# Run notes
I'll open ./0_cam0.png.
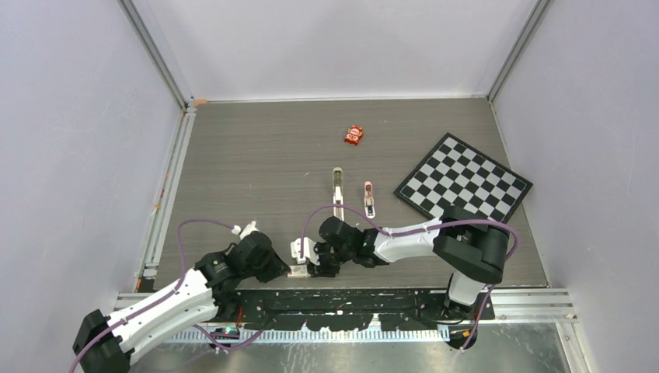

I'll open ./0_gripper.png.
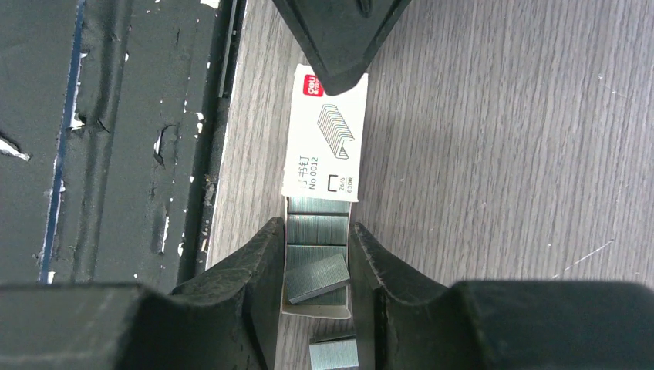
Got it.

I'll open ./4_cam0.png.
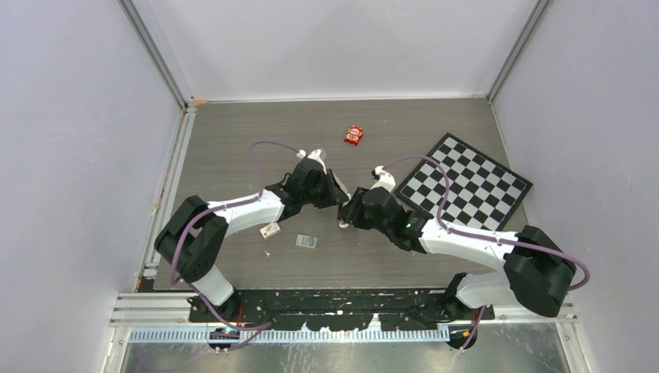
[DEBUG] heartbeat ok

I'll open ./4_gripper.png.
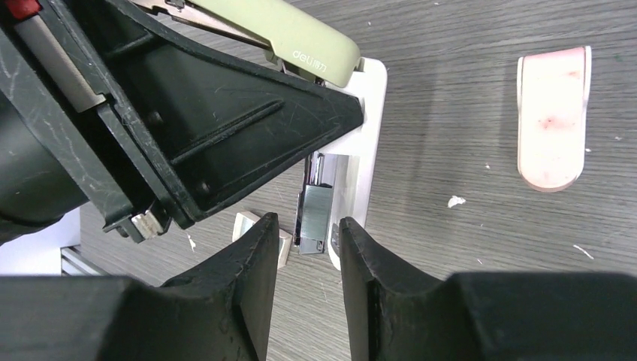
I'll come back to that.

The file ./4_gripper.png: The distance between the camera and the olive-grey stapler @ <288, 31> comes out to five inches.
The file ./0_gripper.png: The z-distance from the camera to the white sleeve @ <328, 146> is five inches.
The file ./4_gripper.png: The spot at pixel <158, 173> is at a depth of four inches.
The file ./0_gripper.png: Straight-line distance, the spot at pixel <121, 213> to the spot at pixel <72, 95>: two inches.
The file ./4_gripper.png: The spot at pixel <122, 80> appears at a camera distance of four inches.
